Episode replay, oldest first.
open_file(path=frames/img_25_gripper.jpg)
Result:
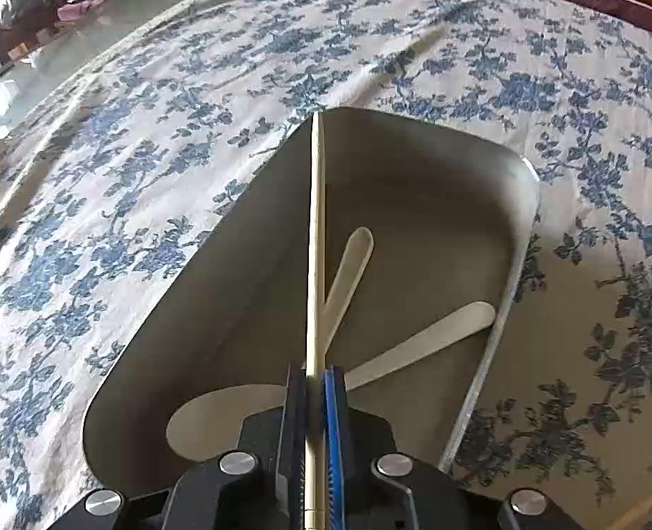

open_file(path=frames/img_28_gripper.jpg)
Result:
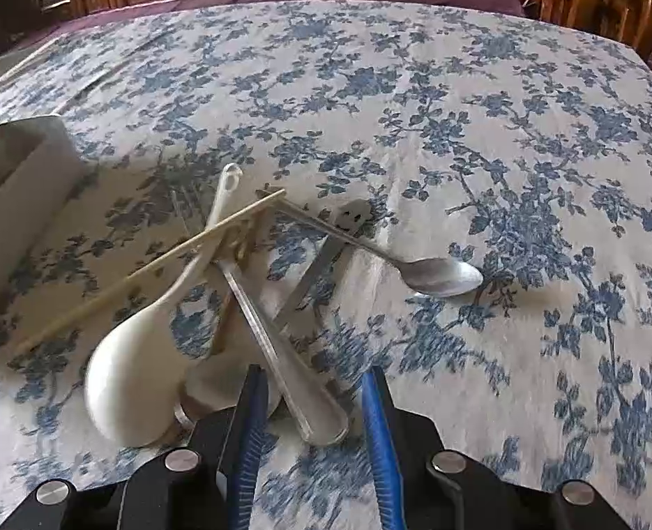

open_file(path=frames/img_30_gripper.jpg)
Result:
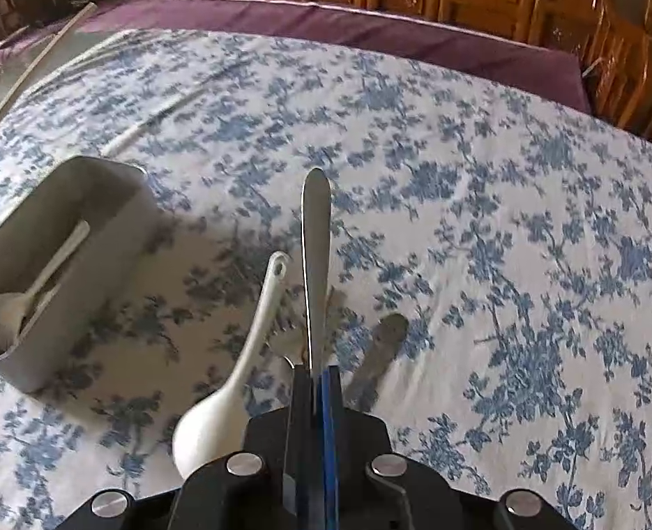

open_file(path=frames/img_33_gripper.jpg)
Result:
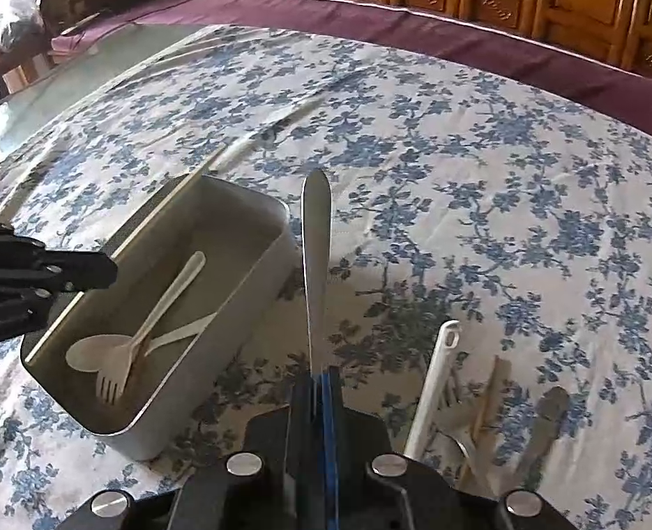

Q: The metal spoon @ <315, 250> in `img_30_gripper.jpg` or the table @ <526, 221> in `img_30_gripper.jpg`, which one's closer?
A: the metal spoon
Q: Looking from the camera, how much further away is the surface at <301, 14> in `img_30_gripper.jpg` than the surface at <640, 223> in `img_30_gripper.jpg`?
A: 663 mm
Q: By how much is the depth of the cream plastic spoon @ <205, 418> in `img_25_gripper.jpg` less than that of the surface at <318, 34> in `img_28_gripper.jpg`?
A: 295 mm
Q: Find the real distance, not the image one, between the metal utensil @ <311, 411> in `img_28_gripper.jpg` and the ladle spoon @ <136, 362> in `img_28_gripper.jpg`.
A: 79 mm
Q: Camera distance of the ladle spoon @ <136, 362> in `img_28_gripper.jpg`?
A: 172 mm
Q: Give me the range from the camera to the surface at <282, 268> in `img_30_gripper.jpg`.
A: 319 mm
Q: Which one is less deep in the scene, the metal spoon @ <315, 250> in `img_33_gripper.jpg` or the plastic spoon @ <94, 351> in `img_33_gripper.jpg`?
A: the metal spoon
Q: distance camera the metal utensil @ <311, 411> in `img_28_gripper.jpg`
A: 175 mm
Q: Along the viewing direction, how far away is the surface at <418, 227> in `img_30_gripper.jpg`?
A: 373 mm
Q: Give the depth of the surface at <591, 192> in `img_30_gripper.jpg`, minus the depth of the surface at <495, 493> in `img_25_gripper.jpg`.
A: 266 mm
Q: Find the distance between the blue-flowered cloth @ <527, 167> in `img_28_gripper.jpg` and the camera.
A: 274 mm
